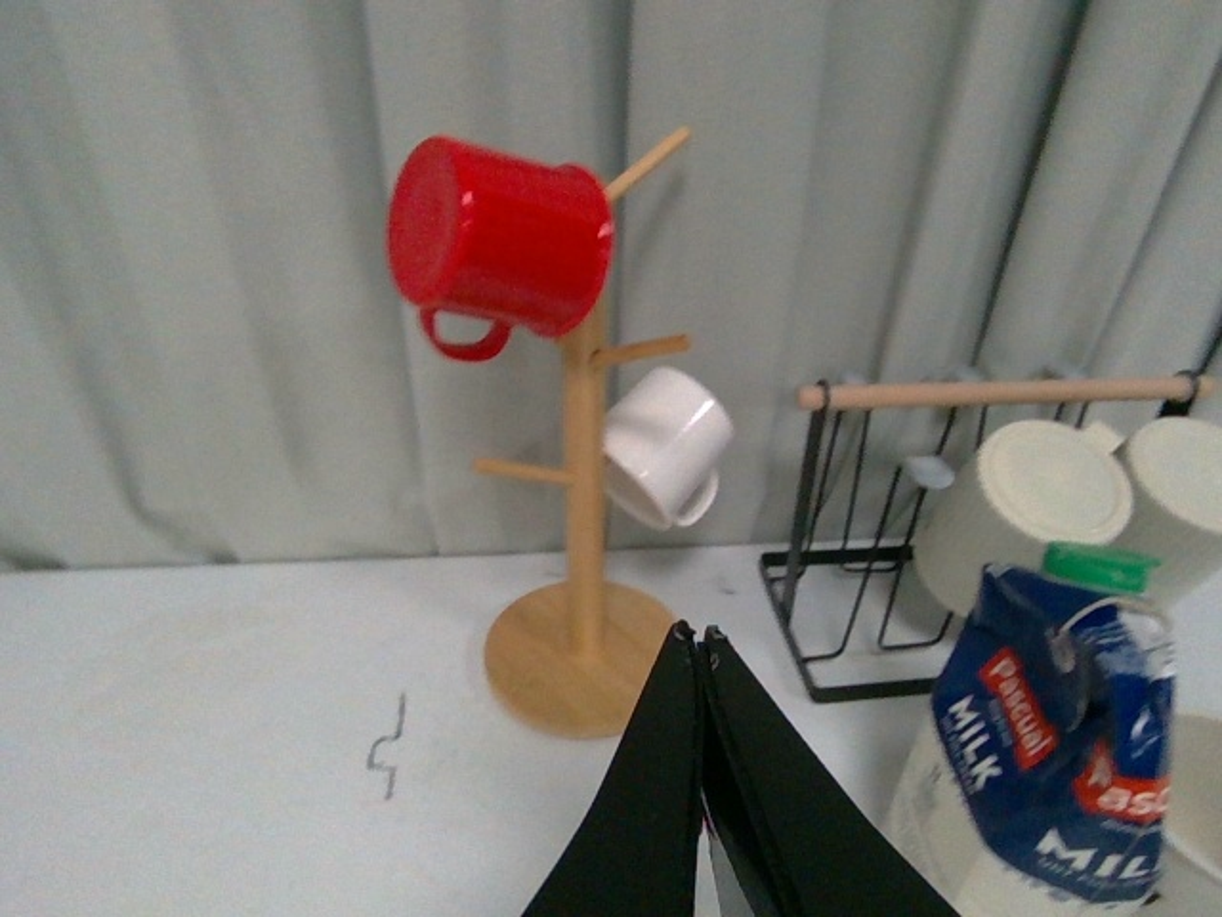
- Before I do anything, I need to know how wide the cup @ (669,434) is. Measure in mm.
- I'd estimate 84 mm.
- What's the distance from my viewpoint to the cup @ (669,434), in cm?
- Estimated at 41.3 cm.
